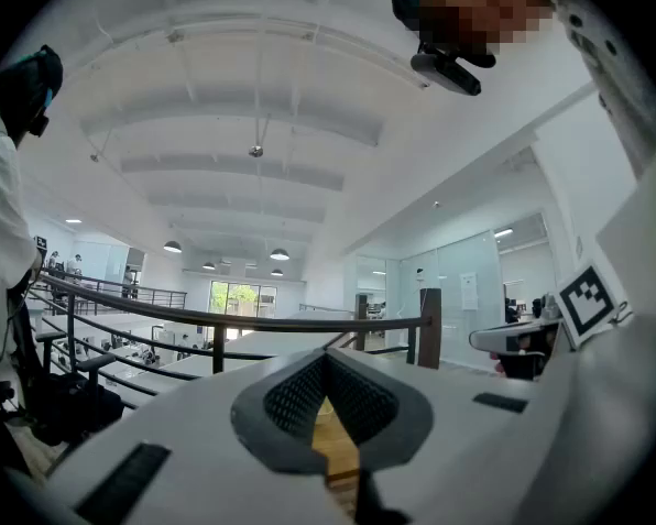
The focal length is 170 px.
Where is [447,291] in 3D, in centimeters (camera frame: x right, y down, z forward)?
(261.8, 61.5, 317.8)

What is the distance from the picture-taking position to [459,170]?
1123 millimetres

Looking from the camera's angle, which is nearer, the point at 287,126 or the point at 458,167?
the point at 458,167

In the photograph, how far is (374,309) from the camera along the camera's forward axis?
4.734m

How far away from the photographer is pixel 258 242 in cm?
643.2

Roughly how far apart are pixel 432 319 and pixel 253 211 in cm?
519.8

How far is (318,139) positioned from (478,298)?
426.0 cm

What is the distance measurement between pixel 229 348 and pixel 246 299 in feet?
13.793

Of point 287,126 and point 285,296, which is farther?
point 285,296

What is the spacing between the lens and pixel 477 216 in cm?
245.3

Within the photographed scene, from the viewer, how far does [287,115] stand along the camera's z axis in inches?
81.43

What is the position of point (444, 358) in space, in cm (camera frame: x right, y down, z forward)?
(255.1, 208.0, 290.5)

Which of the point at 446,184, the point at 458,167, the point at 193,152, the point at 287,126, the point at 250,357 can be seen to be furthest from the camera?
the point at 193,152

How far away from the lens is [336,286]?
4.473 m

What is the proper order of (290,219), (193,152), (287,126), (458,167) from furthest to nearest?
(290,219) → (193,152) → (287,126) → (458,167)

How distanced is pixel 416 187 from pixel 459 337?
3084 millimetres

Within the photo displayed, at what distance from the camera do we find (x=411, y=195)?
1719 mm

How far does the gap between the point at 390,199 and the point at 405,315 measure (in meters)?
3.369

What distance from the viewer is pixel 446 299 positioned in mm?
3170

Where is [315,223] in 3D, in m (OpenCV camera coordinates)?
(-0.434, -1.331, 5.644)

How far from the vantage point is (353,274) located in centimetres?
419.6

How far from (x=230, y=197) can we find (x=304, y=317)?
4.136 m

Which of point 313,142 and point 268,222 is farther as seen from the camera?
point 268,222
